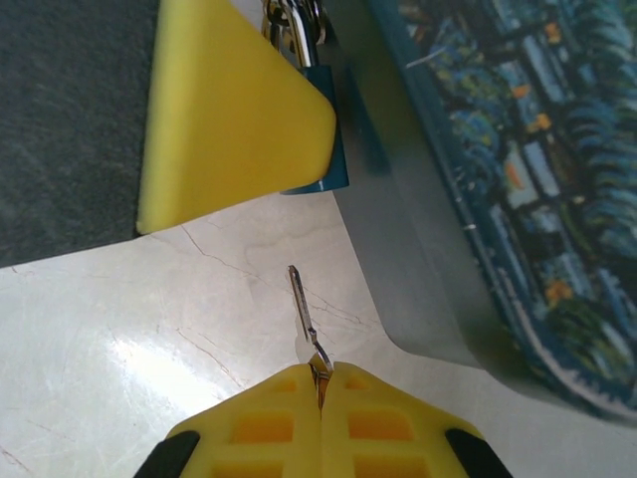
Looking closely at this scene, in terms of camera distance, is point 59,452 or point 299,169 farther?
point 59,452

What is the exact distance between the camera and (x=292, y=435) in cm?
6.5

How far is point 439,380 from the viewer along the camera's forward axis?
13.4 cm

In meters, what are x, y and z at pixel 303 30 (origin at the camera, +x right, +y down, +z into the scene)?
(-0.002, -0.042, 0.077)

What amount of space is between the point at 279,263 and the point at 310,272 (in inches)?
0.49

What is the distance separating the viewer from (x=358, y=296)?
0.468 feet

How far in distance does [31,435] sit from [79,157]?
16.6cm

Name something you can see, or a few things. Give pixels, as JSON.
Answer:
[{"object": "tin", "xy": [518, 149]}, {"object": "key", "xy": [304, 317]}]

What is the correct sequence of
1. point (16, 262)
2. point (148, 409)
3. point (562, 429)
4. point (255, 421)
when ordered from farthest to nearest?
point (148, 409), point (562, 429), point (255, 421), point (16, 262)

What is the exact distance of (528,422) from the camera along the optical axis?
0.418 feet

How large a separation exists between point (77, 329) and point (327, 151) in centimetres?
14.2

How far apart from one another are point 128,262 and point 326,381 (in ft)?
0.374

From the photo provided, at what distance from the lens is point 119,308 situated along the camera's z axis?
15.9cm

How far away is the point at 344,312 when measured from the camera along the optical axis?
0.468 feet

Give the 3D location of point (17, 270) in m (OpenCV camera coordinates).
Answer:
(-0.130, 0.013, 0.170)

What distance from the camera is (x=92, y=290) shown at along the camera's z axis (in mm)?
162

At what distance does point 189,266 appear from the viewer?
0.156 metres
